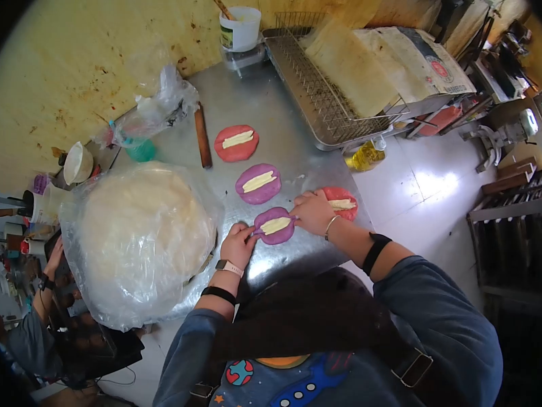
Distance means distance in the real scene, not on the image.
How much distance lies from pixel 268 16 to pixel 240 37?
231 millimetres

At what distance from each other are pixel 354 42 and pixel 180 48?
22.65 inches

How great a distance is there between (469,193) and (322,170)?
6.444ft

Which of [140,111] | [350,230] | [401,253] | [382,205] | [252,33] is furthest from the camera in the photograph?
[382,205]

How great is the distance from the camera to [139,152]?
1.788 ft

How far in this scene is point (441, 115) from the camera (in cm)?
94.6

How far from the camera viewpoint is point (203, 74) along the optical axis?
0.655 metres

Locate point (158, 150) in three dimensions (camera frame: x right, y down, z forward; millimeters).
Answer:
(-393, -182, 634)

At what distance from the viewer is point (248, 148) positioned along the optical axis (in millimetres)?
575

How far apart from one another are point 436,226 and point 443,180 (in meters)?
0.478

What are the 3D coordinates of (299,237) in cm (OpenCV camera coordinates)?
(7.3, 8.8, 53.7)

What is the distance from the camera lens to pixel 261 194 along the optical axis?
0.541 m

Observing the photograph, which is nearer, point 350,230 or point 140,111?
point 350,230

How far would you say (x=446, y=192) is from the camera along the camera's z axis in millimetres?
1346

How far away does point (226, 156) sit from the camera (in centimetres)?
56.9

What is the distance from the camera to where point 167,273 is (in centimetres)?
43.5

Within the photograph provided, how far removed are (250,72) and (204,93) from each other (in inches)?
7.09

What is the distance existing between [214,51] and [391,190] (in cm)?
139.6

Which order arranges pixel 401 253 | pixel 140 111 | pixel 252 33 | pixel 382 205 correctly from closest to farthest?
pixel 401 253 → pixel 252 33 → pixel 140 111 → pixel 382 205

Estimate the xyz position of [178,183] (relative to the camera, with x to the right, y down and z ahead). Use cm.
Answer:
(-26.0, -5.4, 54.3)

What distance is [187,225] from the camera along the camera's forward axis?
1.621ft

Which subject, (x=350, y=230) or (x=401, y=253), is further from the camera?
(x=350, y=230)

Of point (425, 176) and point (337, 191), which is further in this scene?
point (425, 176)
